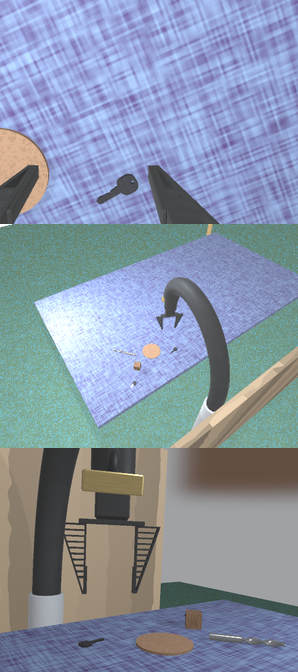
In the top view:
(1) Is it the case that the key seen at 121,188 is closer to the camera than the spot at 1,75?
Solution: no
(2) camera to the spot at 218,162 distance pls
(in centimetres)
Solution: 26.8 cm
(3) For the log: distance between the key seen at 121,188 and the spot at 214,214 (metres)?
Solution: 0.109 m
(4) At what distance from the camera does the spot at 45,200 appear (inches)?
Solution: 9.9 in
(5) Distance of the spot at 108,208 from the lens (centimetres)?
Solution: 26.5 cm
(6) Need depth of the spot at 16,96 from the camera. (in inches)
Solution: 8.5 in
